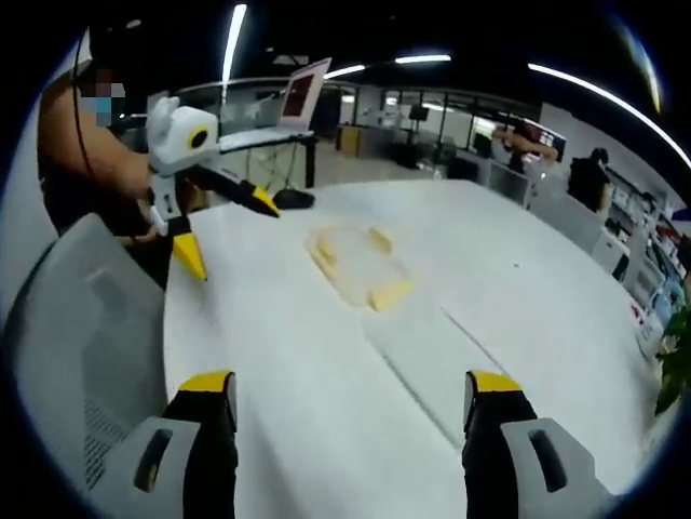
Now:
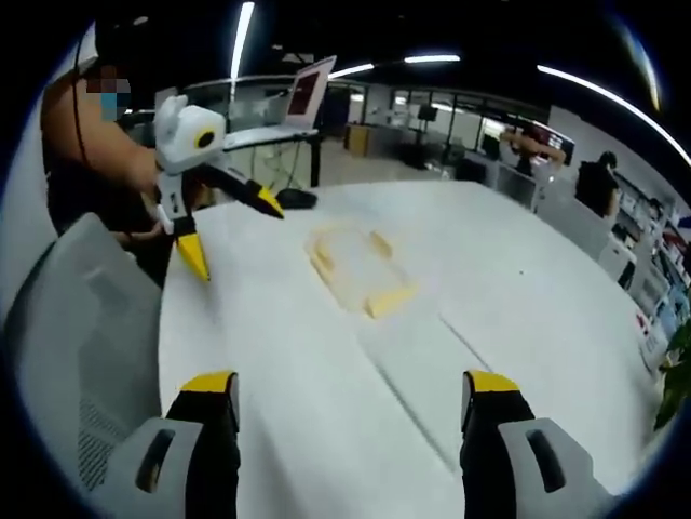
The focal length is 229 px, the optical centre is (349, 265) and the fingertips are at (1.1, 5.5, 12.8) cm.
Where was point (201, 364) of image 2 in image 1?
[200, 364]
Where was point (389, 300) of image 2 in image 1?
[391, 293]
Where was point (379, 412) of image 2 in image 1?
[382, 406]
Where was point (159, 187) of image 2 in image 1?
[152, 189]
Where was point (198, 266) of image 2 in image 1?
[194, 266]
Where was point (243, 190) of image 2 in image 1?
[237, 191]
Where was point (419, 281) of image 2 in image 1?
[418, 276]
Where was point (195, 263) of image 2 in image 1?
[192, 262]
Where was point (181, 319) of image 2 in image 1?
[178, 320]
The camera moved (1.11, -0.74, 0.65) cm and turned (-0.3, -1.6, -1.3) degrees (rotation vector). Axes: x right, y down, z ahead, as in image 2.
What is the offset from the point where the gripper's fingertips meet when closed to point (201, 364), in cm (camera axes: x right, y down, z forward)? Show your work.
In image 1: (200, 364)
Lens distortion: too large to triangulate
Estimated depth: about 18.5 cm
Right of the camera: about -15.3 cm
Down from the camera: about 10.3 cm
Offset = (right, down, depth) - fingertips = (-15.3, 10.3, 18.5) - (1.1, 5.5, 12.8) = (-16.4, 4.8, 5.7) cm
Between the fingers? no
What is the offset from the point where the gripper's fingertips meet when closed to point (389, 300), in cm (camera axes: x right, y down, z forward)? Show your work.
In image 1: (391, 293)
Lens distortion: small
Without the rotation = (391, 293) rotated by (0.3, 1.6, 1.3) degrees = (397, 293)
Disparity in x = 397 - 389 = 8 px, too small to triangulate
Estimated depth: about 28.4 cm
Right of the camera = (x - centre x) * depth / focal length = (389 - 349) * 28.4 / 229 = 5.0 cm
Down from the camera = (y - centre y) * depth / focal length = (300 - 265) * 28.4 / 229 = 4.3 cm
Offset = (right, down, depth) - fingertips = (5.0, 4.3, 28.4) - (1.1, 5.5, 12.8) = (3.9, -1.2, 15.6) cm
Between the fingers? no
